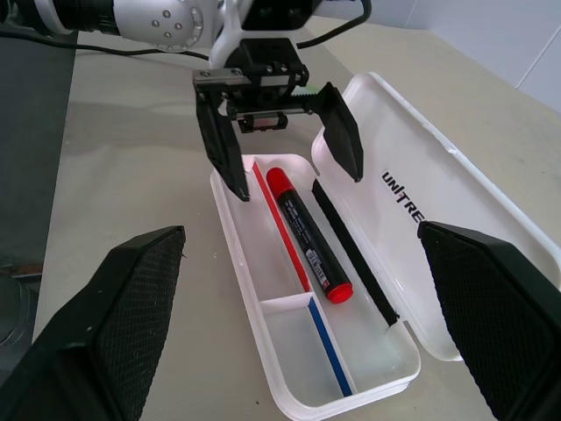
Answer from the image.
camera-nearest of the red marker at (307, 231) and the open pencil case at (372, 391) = open pencil case
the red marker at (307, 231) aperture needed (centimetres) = 1.7
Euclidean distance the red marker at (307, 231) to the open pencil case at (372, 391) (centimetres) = 10.8
